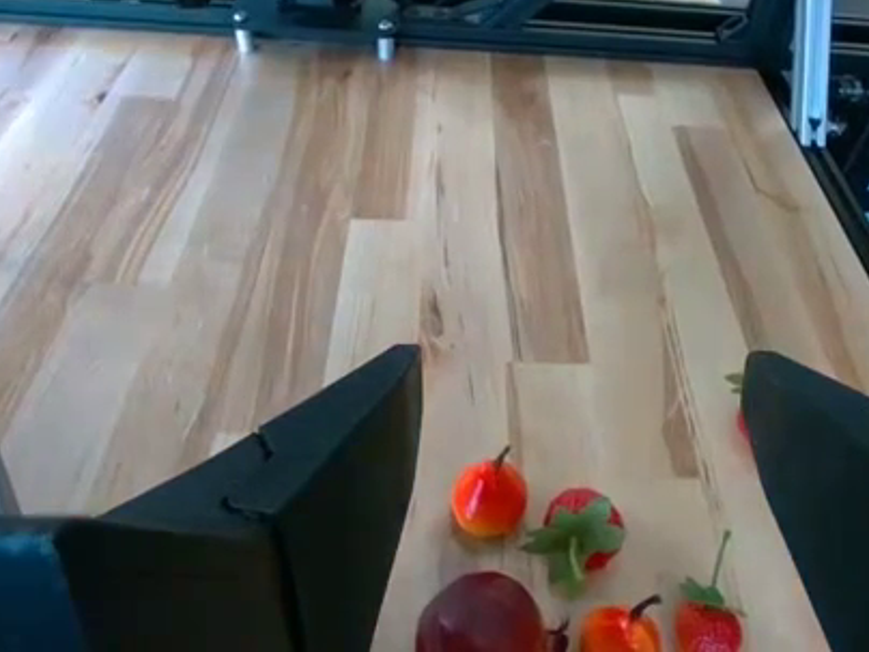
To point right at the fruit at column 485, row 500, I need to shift 0.025 m to the left and 0.131 m down.
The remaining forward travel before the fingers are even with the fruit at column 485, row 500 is 0.140 m.
